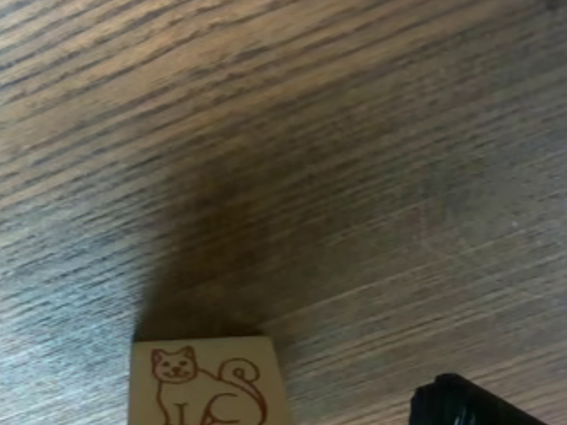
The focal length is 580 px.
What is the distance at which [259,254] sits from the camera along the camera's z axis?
0.12 m

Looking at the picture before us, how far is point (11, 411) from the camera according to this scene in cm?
12.6

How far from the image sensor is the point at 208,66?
10.1 centimetres

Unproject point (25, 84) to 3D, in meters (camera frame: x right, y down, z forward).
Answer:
(-0.046, -0.023, 0.095)

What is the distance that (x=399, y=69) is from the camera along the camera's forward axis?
0.11m

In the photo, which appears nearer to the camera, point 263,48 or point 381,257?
point 263,48

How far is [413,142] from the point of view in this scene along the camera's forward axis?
116 mm

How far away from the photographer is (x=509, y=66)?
0.369 ft

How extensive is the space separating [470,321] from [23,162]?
10.2 cm

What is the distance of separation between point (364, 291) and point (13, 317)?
0.08 m

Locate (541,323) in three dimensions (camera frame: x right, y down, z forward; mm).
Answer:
(56, 25, 142)

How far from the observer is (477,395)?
90mm

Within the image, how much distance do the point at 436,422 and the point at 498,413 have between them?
17 millimetres

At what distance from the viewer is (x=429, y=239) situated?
126 millimetres

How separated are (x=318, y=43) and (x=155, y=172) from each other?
0.124 ft

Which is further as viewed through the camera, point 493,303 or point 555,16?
point 493,303

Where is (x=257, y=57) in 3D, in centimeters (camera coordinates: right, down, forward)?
(-0.5, -2.7, 10.2)

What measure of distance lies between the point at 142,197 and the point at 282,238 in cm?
3.0

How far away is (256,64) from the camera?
0.10 m

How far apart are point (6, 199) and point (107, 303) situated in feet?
0.10
